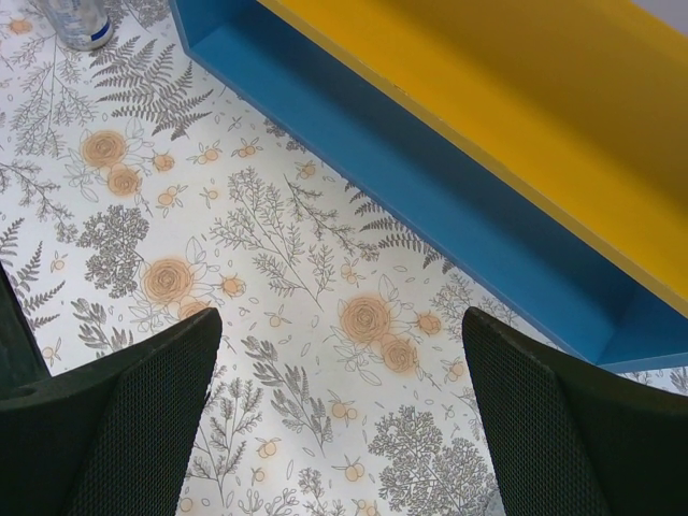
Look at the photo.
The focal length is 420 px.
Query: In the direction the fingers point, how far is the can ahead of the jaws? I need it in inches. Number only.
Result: 14
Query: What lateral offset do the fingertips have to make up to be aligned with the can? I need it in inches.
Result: 10 left
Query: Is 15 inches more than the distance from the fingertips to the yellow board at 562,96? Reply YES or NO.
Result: YES
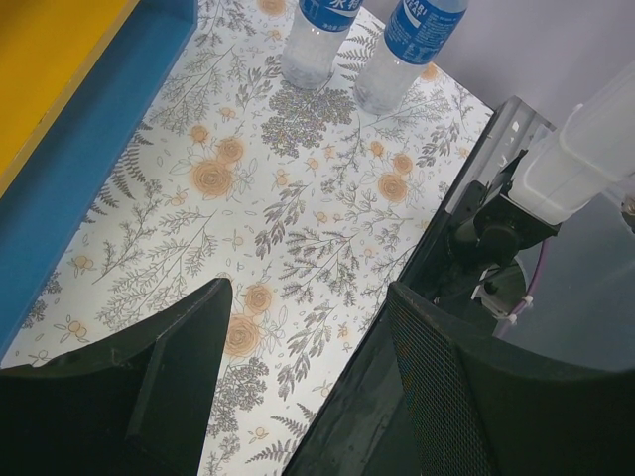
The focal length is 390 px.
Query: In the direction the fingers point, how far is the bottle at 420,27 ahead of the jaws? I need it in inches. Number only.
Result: 13
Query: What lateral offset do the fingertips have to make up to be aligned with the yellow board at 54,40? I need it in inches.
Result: 7 left
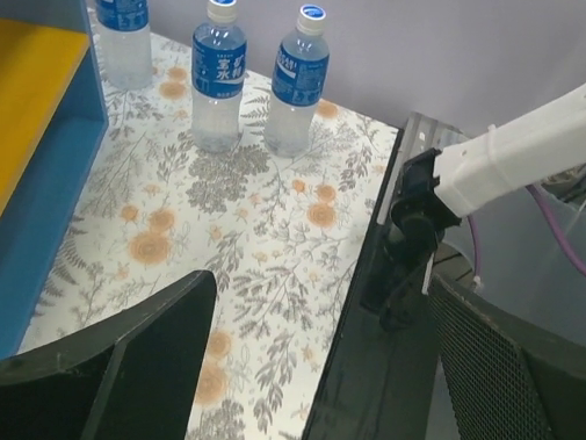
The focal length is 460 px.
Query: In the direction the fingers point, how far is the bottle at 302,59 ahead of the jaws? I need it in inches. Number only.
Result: 16
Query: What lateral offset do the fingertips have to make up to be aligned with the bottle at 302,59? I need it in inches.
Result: 1 left
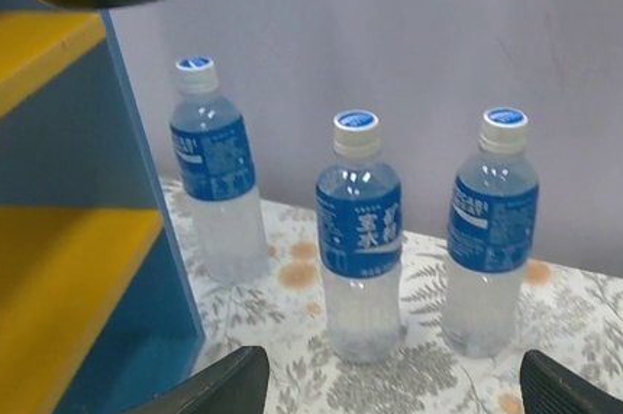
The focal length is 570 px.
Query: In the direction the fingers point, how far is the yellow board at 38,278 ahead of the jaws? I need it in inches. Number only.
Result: 6
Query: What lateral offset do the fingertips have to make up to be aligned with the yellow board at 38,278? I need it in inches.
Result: 9 left
